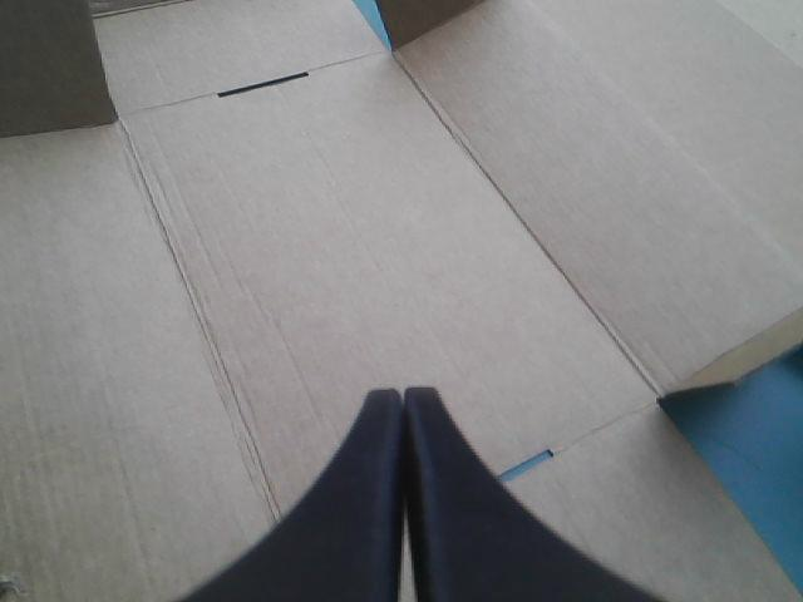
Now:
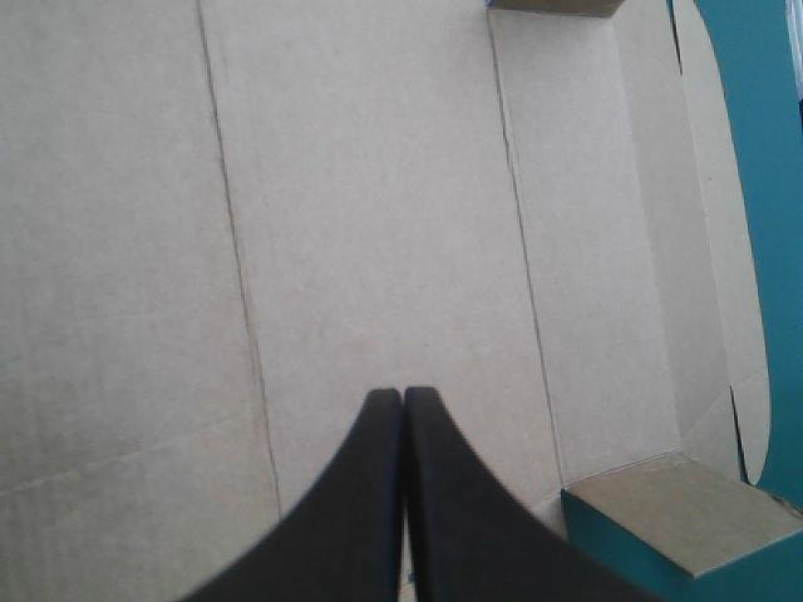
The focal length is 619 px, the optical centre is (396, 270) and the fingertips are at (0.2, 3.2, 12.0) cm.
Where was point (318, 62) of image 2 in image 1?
[235, 154]
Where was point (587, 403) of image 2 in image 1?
[649, 297]
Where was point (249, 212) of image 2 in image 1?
[194, 263]
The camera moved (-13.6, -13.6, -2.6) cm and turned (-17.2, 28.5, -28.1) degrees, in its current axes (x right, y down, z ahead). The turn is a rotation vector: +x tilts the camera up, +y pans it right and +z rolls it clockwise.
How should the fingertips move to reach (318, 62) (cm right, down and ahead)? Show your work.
Match in image 1: (235, 154)
Lens distortion: small
Corrected for the turn = (235, 154) rotated by (17.2, -28.5, 28.1) degrees = (-48, -320)
Disparity in y = -320 - 62 = -382 px
Pixels from centre = -320 - 270 = -590 px
Depth = (focal length * move down - pixels from centre * move ahead) / disparity = (619 * (-13.6) - (-590) * (-2.6)) / (-382) = (-8418.4 - 1534) / (-382) = -9952.4 / (-382) = 26.1 cm
Right of the camera = (x - centre x) * depth / focal length = (318 - 396) * 26.1 / 619 = -3.3 cm
Down from the camera = (y - centre y) * depth / focal length = (62 - 270) * 26.1 / 619 = -8.8 cm
Offset = (right, down, depth) - fingertips = (-3.3, -8.8, 26.1) - (0.2, 3.2, 12.0) = (-3.5, -12.0, 14.1) cm
Between the fingers? no
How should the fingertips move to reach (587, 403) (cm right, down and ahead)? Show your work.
Match in image 1: (649, 297)
Lens distortion: small
Corrected for the turn = (649, 297) rotated by (17.2, -28.5, 28.1) degrees = (344, 154)
Disparity in y = 154 - 403 = -249 px
Pixels from centre = 154 - 270 = -116 px
Depth = (focal length * move down - pixels from centre * move ahead) / disparity = (619 * (-13.6) - (-116) * (-2.6)) / (-249) = (-8418.4 - 301.6) / (-249) = -8720 / (-249) = 35.0 cm
Right of the camera = (x - centre x) * depth / focal length = (587 - 396) * 35.0 / 619 = 10.8 cm
Down from the camera = (y - centre y) * depth / focal length = (403 - 270) * 35.0 / 619 = 7.5 cm
Offset = (right, down, depth) - fingertips = (10.8, 7.5, 35.0) - (0.2, 3.2, 12.0) = (10.6, 4.3, 23.0) cm
Between the fingers? no
